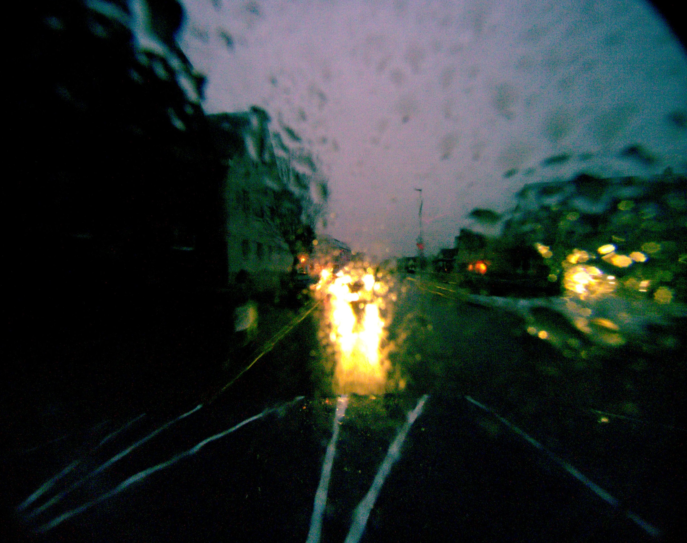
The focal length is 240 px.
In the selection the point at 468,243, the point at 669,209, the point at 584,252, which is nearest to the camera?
the point at 669,209

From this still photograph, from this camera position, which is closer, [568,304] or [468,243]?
[568,304]

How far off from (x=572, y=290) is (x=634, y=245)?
13.6m

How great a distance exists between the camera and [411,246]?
853 inches

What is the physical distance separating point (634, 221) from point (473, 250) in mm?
41213

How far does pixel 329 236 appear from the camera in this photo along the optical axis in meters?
76.8

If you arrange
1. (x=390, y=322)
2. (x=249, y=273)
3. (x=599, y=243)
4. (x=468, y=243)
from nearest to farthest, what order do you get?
(x=390, y=322) < (x=249, y=273) < (x=599, y=243) < (x=468, y=243)

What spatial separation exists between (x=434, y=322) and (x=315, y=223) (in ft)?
21.5

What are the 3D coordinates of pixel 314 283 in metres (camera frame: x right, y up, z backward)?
(-1.95, -0.59, -15.39)

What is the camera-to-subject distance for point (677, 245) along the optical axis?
61.3ft

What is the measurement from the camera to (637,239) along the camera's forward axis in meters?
19.1

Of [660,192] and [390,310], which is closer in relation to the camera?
[390,310]

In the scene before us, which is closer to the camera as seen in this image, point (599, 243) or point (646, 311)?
point (646, 311)

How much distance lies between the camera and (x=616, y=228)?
2056cm

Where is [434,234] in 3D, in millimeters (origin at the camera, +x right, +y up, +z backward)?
(7786, 3454, -20907)

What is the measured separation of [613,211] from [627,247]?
3295mm

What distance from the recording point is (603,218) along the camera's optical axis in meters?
21.9

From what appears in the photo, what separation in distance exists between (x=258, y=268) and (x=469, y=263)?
59099mm

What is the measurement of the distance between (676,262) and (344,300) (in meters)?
26.3

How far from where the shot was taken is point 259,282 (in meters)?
15.9

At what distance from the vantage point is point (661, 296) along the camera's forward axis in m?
10.7

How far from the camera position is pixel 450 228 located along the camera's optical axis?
66.2 ft

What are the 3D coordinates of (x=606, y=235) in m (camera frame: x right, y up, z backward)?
(23.27, 3.47, -21.44)
